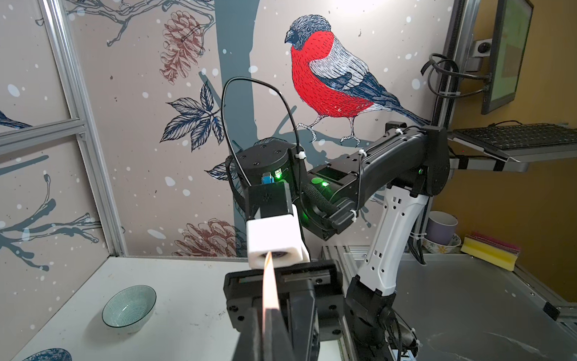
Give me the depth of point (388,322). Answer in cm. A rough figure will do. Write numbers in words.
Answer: fifty-one centimetres
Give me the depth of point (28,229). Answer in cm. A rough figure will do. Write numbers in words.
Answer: fifty-six centimetres
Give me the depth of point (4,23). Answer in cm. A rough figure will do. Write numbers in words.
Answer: forty-eight centimetres
